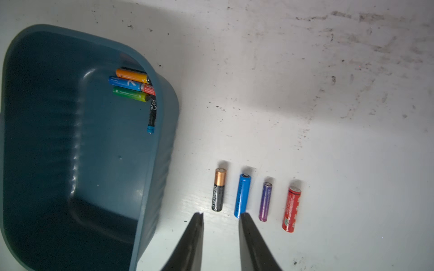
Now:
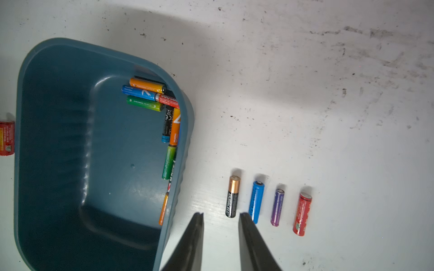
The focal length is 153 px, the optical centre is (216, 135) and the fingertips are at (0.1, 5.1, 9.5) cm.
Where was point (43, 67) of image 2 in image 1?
[28, 55]
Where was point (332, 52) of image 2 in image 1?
[320, 38]
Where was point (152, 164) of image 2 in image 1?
[138, 155]
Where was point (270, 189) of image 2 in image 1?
[257, 183]
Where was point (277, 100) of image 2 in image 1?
[264, 89]
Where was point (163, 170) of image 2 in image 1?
[149, 161]
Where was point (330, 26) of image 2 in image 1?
[317, 11]
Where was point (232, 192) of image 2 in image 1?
[217, 184]
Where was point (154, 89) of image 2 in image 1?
[139, 79]
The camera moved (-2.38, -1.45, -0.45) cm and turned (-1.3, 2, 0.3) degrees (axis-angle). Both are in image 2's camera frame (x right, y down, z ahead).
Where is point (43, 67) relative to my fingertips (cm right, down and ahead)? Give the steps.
Match in image 1: (28, 55)
Lens distortion: small
With the camera's turn undone = (28, 55) rotated by (1.3, -2, -0.3) degrees = (11, 48)
Disparity in x = 11 − 43 = -32 px
Pixels from centre = 11 − 216 = -205 px
Depth = (focal length × move right − pixels from centre × move ahead) ÷ disparity = (153 × (-2.38) − (-205) × (-0.45)) ÷ (-32) = (-364.14 − 92.25) ÷ (-32) = -456.39 ÷ (-32) = 14.3 cm
Right of the camera ≈ -16.3 cm
Down from the camera ≈ -5.9 cm
Offset = (right, down, depth) − fingertips = (-16.3, -5.9, 14.3) − (0.1, 5.1, 9.5) = (-16.4, -11.0, 4.8) cm
Is that point where the fingertips would close? no
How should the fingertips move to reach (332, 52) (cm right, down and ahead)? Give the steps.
Match in image 1: (320, 38)
Lens distortion: small
With the camera's turn undone = (320, 38) rotated by (1.3, -2, -0.3) degrees = (313, 35)
Disparity in x = 313 − 332 = -19 px
Pixels from centre = 313 − 216 = 97 px
Depth = (focal length × move right − pixels from centre × move ahead) ÷ disparity = (153 × (-2.38) − 97 × (-0.45)) ÷ (-19) = (-364.14 − (-43.65)) ÷ (-19) = -320.49 ÷ (-19) = 16.9 cm
Right of the camera ≈ 12.9 cm
Down from the camera ≈ -8.7 cm
Offset = (right, down, depth) − fingertips = (12.9, -8.7, 16.9) − (0.1, 5.1, 9.5) = (12.8, -13.8, 7.4) cm
Is that point where the fingertips would close? no
